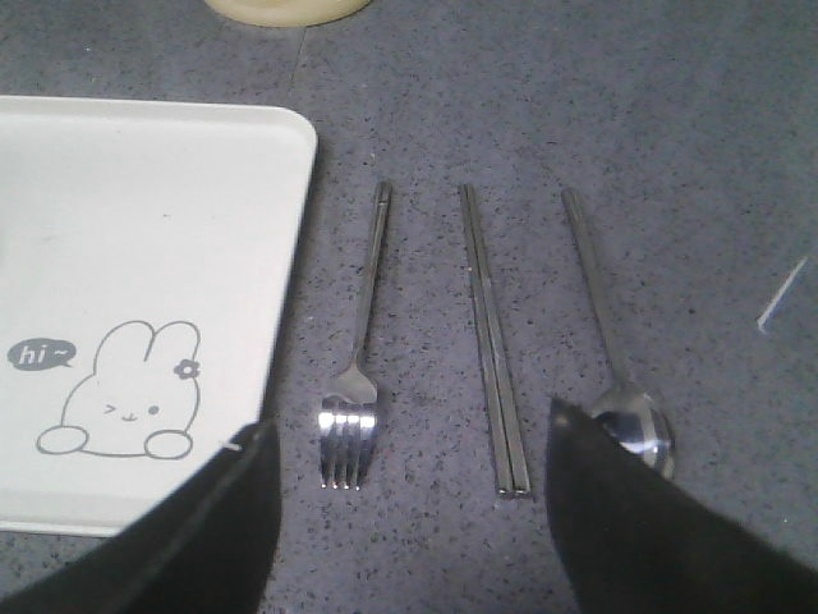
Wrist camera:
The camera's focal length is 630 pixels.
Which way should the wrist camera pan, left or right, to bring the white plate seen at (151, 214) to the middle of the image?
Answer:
left
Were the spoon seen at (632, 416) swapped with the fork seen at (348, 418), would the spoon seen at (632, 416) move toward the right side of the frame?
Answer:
no
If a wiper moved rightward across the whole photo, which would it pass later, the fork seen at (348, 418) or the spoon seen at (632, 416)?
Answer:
the spoon
